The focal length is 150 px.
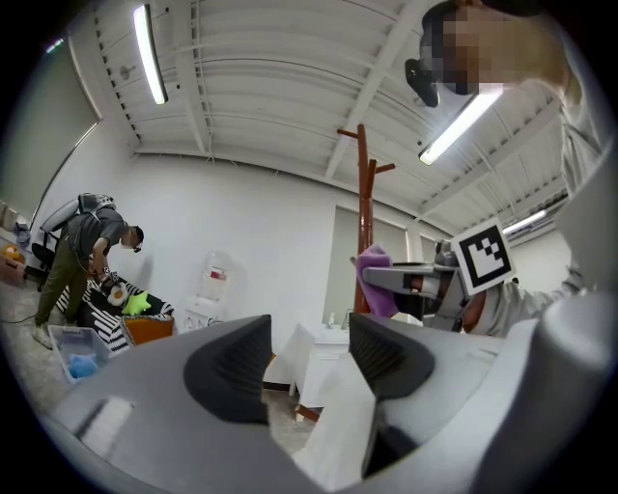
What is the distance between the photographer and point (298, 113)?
50.74 inches

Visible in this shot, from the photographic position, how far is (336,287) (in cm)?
169.9

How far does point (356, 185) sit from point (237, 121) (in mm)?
1861

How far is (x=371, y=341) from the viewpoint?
0.07 m

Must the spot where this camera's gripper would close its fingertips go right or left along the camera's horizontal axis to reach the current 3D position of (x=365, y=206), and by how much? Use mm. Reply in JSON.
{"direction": "right", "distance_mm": 116}

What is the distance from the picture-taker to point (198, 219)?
59.35 inches

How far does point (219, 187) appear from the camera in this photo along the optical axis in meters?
1.71

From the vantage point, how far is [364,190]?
322mm

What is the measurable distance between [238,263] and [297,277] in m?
0.67

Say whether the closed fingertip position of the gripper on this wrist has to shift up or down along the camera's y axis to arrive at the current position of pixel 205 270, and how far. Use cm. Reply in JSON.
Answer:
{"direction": "down", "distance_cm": 17.4}

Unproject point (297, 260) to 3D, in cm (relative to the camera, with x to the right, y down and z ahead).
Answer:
(-16.0, 17.3, 166.3)

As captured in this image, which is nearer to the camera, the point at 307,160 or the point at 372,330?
the point at 372,330

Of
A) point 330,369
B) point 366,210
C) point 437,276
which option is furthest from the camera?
point 330,369

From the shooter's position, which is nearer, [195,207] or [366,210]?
[366,210]

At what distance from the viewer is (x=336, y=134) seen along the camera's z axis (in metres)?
1.48

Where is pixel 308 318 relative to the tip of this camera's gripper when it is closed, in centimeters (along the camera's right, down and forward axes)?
(-4.3, 73.5, 136.6)

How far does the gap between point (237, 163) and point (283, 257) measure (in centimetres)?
162.4

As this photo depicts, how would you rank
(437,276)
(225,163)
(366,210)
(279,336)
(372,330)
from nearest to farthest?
(372,330) < (437,276) < (366,210) < (279,336) < (225,163)

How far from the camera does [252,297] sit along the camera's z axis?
1.41 meters

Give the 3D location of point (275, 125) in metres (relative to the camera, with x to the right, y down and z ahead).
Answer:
(-0.439, -1.466, 1.450)

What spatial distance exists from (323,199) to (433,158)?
4.842 feet

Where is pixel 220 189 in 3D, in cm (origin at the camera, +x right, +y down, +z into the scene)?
(-122.3, -76.1, 170.1)

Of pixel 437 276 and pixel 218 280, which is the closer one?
pixel 437 276

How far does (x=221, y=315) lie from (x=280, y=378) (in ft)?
2.88

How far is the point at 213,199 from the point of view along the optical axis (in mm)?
1636

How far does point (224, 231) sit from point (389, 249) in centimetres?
237.3

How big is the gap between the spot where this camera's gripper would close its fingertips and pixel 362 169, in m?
0.40
